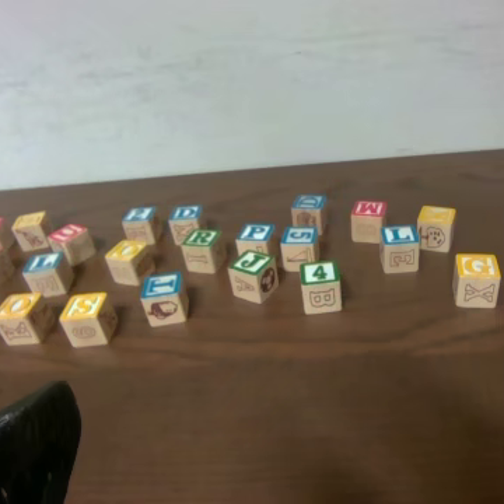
width check, the wooden block located at 476,272 vs 16mm: is it wider -> yes
What is the depth value of the wooden block located at 476,272? I need it in mm. Digits only. -> 341
